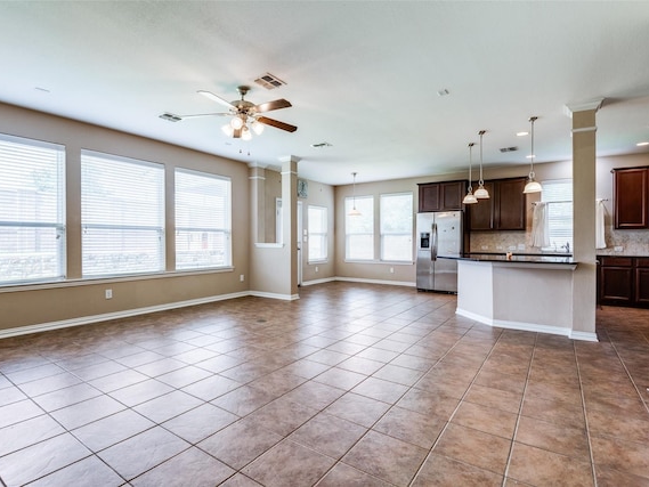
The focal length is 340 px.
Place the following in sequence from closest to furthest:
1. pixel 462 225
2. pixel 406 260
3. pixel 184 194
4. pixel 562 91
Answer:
pixel 562 91
pixel 184 194
pixel 462 225
pixel 406 260

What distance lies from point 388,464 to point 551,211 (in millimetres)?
6790

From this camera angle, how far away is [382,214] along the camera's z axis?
891 cm

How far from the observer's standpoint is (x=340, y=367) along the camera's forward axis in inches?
123

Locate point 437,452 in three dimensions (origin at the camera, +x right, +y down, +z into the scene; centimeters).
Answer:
(63, 116, 190)

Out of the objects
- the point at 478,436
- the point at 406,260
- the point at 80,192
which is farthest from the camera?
the point at 406,260

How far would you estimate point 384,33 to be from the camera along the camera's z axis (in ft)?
8.50

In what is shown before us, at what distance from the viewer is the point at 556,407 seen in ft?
7.92

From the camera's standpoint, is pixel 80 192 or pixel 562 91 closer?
pixel 562 91

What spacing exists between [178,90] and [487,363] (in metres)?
4.16

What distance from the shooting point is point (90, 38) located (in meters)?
2.63

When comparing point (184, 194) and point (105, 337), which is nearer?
point (105, 337)

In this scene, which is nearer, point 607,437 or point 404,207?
point 607,437

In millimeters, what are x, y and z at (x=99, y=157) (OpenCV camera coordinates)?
(-3202, -1217, 4756)

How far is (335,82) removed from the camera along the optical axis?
11.1 ft

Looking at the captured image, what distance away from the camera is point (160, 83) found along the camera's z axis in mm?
3393

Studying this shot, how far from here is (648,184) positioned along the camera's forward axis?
19.3 ft

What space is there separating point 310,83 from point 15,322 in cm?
443

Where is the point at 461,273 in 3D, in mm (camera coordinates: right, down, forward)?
(2161, 470, 5394)

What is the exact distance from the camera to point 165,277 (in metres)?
5.58

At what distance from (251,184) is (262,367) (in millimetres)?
4730

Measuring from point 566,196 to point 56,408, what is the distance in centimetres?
822

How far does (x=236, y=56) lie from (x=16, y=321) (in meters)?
4.05
